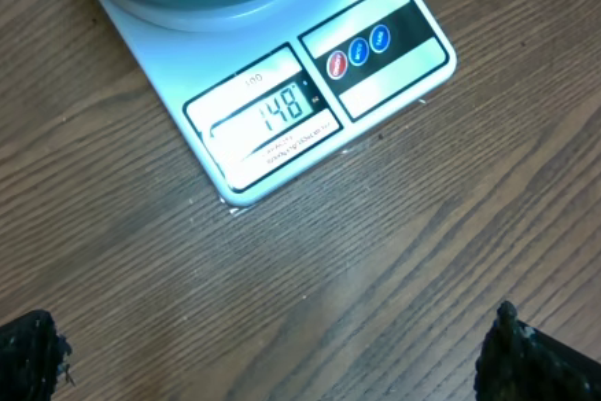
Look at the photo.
How far do I need to slide sideways to line up with the small white square kitchen scale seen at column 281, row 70 in mm? Roughly is fine.
Answer:
2 millimeters right.
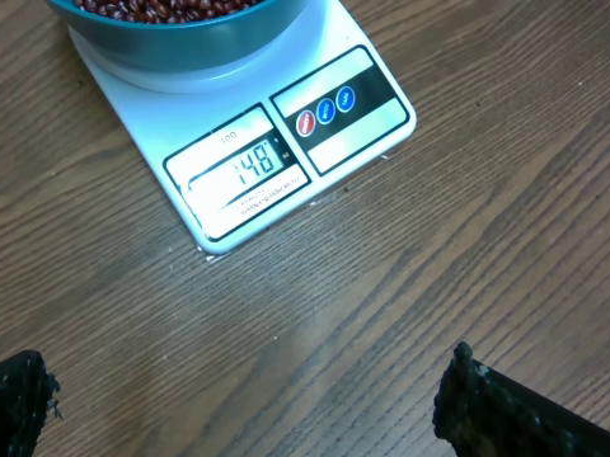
How far do I need to slide sideways to line up with the scale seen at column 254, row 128 in mm? Roughly is fine.
Answer:
2 millimeters right.
